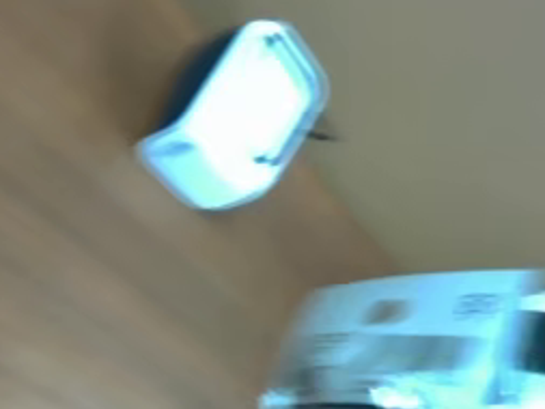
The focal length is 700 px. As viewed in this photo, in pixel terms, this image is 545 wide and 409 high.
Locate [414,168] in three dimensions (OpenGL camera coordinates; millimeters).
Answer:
(137, 34, -704)

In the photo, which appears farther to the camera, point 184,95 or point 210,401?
point 210,401

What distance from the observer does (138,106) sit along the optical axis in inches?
20.75

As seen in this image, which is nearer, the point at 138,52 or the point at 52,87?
the point at 52,87

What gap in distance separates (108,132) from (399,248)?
422mm

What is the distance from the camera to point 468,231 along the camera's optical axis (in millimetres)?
763

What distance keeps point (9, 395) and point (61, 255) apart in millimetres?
96

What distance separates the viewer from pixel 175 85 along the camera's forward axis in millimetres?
532

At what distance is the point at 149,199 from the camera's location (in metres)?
0.522

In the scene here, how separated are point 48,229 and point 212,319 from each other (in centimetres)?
17.2

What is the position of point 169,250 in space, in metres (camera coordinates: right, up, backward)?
(-0.080, -0.036, -0.532)

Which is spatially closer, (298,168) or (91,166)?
(91,166)

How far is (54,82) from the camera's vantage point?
0.464 m

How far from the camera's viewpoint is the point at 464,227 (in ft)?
2.484

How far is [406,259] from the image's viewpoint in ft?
2.704

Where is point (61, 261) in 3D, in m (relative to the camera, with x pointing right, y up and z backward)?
(-0.139, -0.037, -0.448)

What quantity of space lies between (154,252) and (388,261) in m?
0.388

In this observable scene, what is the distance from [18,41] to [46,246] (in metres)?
0.133

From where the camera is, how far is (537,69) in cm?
57.9

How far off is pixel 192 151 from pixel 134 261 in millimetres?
90

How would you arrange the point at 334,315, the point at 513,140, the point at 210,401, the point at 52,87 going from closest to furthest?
the point at 334,315 < the point at 52,87 < the point at 210,401 < the point at 513,140

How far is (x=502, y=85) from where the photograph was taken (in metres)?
0.599

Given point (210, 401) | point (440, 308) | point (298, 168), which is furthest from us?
point (298, 168)
